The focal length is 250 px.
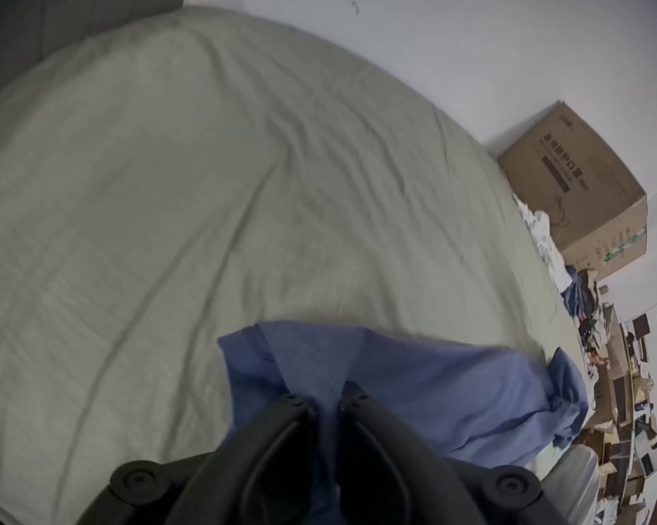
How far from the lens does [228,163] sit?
0.201m

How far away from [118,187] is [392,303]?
245 mm

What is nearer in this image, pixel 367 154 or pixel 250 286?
pixel 250 286

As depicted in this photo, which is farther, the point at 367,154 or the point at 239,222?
the point at 367,154

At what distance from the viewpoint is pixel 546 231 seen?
67.5cm

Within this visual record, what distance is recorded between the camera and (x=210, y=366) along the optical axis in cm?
12.5

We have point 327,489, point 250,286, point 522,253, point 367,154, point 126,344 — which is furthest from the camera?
point 522,253

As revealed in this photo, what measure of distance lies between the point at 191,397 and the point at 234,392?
2.6cm

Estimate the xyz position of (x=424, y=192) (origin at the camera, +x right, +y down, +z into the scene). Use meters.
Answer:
(0.140, -0.103, 0.342)

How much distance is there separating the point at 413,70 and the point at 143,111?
97.1cm

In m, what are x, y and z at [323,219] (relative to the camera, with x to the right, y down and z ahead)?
(-0.005, -0.038, 0.220)

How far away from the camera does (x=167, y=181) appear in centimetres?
16.6

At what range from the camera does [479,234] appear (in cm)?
38.0

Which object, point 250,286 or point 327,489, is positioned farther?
point 250,286

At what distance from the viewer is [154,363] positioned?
0.111 metres

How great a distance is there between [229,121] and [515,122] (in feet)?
4.151

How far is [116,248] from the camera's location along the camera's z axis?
127 mm

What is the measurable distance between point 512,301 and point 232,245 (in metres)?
0.423

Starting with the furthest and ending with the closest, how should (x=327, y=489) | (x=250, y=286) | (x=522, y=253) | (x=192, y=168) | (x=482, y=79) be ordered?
(x=482, y=79) → (x=522, y=253) → (x=192, y=168) → (x=250, y=286) → (x=327, y=489)

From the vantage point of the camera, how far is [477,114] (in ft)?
2.828

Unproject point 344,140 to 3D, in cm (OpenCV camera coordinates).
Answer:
(2.1, -16.0, 30.5)

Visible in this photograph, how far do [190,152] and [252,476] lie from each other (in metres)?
0.232

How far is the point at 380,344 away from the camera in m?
0.182
